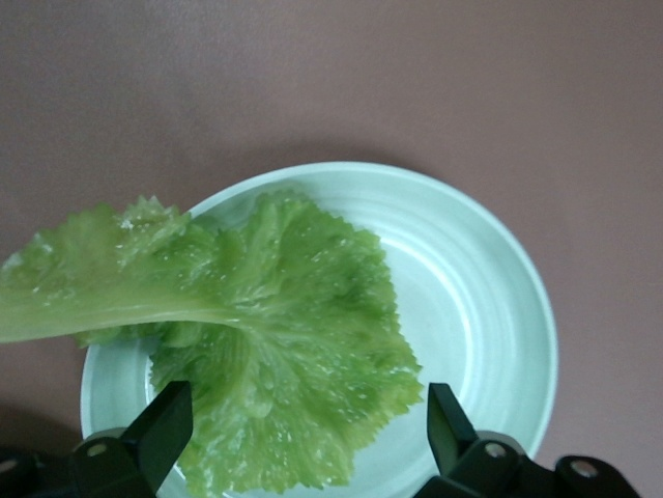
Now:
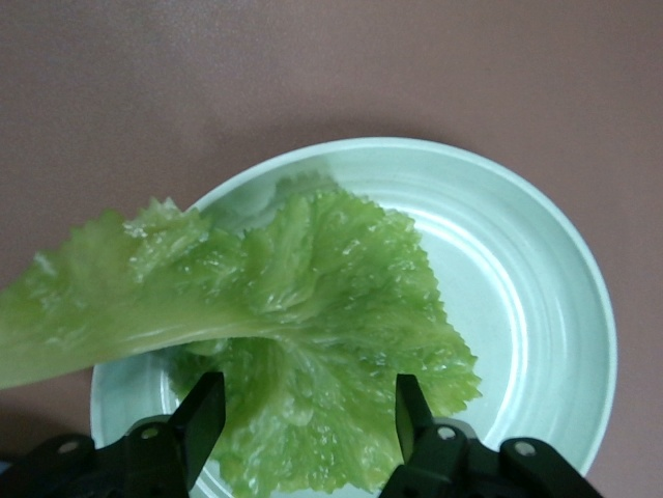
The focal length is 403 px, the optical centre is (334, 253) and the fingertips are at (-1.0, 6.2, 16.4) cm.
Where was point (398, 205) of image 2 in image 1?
[362, 221]
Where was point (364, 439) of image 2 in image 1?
[318, 432]
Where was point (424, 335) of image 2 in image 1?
[377, 342]
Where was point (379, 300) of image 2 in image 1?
[341, 306]
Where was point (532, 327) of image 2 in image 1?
[486, 329]
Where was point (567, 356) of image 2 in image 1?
[516, 355]
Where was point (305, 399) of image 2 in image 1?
[266, 390]
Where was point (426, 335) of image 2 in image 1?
[379, 342]
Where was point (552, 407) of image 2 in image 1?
[503, 401]
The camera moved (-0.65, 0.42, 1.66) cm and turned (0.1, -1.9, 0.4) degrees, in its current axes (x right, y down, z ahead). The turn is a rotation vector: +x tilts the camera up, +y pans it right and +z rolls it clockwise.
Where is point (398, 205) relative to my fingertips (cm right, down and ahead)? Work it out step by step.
Same point in image 1: (362, 221)
Lens distortion: small
With the camera's turn undone = (362, 221) rotated by (-0.1, 1.9, -0.4) degrees = (375, 221)
Parallax in x = 375 - 398 = -23 px
Pixels from centre = 375 - 334 = 41 px
Depth = (focal length · move right - pixels from centre · move ahead) / parallax = (403 · (-0.65) - 41 · 1.66) / (-23) = (-261.95 - 68.06) / (-23) = -330.01 / (-23) = 14.3 cm
Right of the camera = (x - centre x) · depth / focal length = (398 - 334) · 14.3 / 403 = 2.3 cm
Down from the camera = (y - centre y) · depth / focal length = (205 - 253) · 14.3 / 403 = -1.7 cm
From the fingertips = (right, down, depth) - fingertips = (2.3, -1.7, 14.3) - (-1.0, 6.2, 16.4) = (3.3, -7.9, -2.1) cm
Would the fingertips close on that exact spot? no
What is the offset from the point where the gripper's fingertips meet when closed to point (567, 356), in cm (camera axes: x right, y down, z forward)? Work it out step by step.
Same point in image 1: (516, 355)
Lens distortion: small
With the camera's turn undone = (516, 355) rotated by (-0.1, 1.9, -0.4) degrees = (533, 356)
Parallax in x = 533 - 567 = -34 px
Pixels from centre = 533 - 334 = 199 px
Depth = (focal length · move right - pixels from centre · move ahead) / parallax = (403 · (-0.65) - 199 · 1.66) / (-34) = (-261.95 - 330.34) / (-34) = -592.29 / (-34) = 17.4 cm
Right of the camera = (x - centre x) · depth / focal length = (567 - 334) · 17.4 / 403 = 10.1 cm
Down from the camera = (y - centre y) · depth / focal length = (356 - 253) · 17.4 / 403 = 4.4 cm
From the fingertips = (right, down, depth) - fingertips = (10.1, 4.4, 17.4) - (-1.0, 6.2, 16.4) = (11.1, -1.8, 1.0) cm
Would the fingertips close on that exact spot? no
